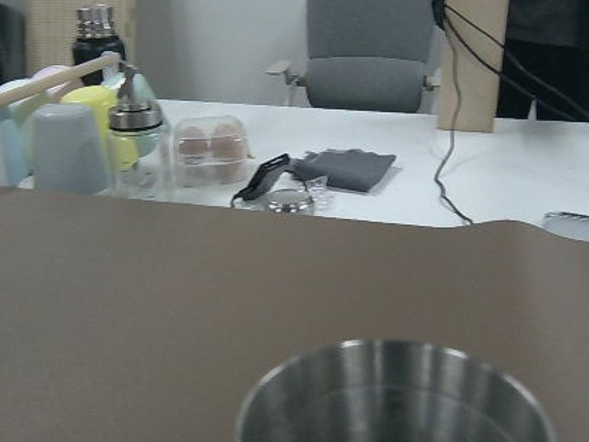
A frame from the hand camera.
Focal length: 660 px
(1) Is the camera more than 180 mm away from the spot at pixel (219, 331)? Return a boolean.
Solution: true
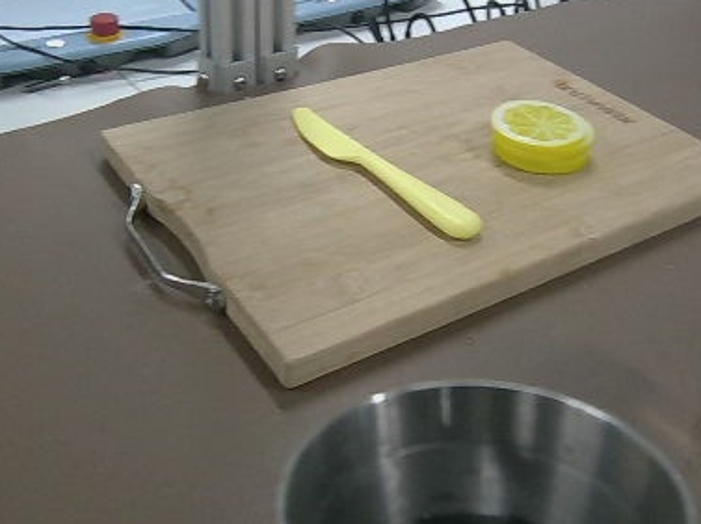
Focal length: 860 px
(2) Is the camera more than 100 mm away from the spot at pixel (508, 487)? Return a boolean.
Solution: true
